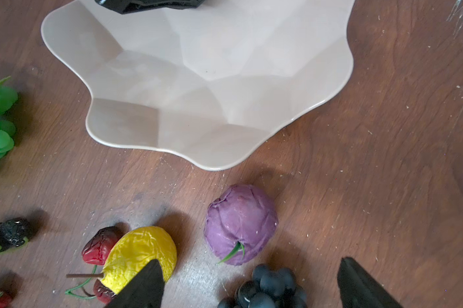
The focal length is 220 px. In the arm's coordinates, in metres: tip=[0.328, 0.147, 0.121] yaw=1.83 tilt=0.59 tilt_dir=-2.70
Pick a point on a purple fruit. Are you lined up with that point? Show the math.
Purple fruit: at (242, 220)
Spot straight below the gripper: (259, 230)
Error right in the picture: about -0.013 m
Error up in the picture: about 0.006 m
Picture right, in the arm's axes = (cos(yaw), sin(yaw)) = (cos(1.83), sin(1.83)) = (-0.256, 0.967)
Picture up, in the arm's axes = (-sin(yaw), cos(yaw)) = (-0.967, -0.256)
Move = error right * picture right + error up * picture up = -0.013 * (-0.256, 0.967) + 0.006 * (-0.967, -0.256) = (-0.002, -0.014) m
Target = tip + move = (0.328, 0.147) + (-0.002, -0.014) = (0.326, 0.133) m
Length of the move = sqrt((-0.002)^2 + (-0.014)^2) = 0.014 m
Lined up (within 0.02 m)? 0.014 < 0.02, so yes
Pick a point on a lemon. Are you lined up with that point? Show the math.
Lemon: at (146, 243)
Spot straight below the gripper: (259, 230)
Error right in the picture: about -0.095 m
Error up in the picture: about -0.015 m
Picture right, in the arm's axes = (cos(yaw), sin(yaw)) = (cos(1.83), sin(1.83)) = (-0.256, 0.967)
Picture up, in the arm's axes = (-sin(yaw), cos(yaw)) = (-0.967, -0.256)
Move = error right * picture right + error up * picture up = -0.095 * (-0.256, 0.967) + (-0.015) * (-0.967, -0.256) = (0.039, -0.088) m
Target = tip + move = (0.328, 0.147) + (0.039, -0.088) = (0.367, 0.059) m
Length of the move = sqrt(0.039^2 + (-0.088)^2) = 0.096 m
Lined up (within 0.02 m)? 0.096 >= 0.02, so no
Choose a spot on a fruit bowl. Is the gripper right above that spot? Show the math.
Fruit bowl: at (198, 79)
Spot straight below the gripper: (259, 230)
Error right in the picture: about -0.065 m
Error up in the picture: about 0.128 m
Picture right, in the arm's axes = (cos(yaw), sin(yaw)) = (cos(1.83), sin(1.83)) = (-0.256, 0.967)
Picture up, in the arm's axes = (-sin(yaw), cos(yaw)) = (-0.967, -0.256)
Move = error right * picture right + error up * picture up = -0.065 * (-0.256, 0.967) + 0.128 * (-0.967, -0.256) = (-0.107, -0.096) m
Target = tip + move = (0.328, 0.147) + (-0.107, -0.096) = (0.221, 0.051) m
Length of the move = sqrt((-0.107)^2 + (-0.096)^2) = 0.144 m
Lined up (within 0.02 m)? 0.144 >= 0.02, so no
